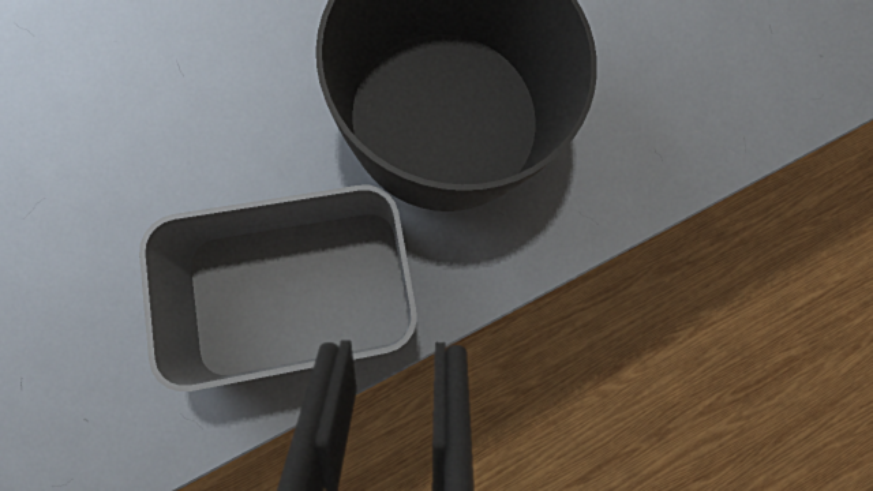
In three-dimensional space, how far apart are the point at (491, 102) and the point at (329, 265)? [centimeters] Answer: 21 centimetres.
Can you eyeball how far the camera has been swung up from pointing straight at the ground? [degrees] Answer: 11 deg.
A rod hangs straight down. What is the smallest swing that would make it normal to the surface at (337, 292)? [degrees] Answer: 0 deg.
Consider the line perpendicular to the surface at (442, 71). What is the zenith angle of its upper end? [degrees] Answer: 0 deg.
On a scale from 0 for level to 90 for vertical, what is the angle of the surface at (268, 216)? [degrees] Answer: 90 deg.
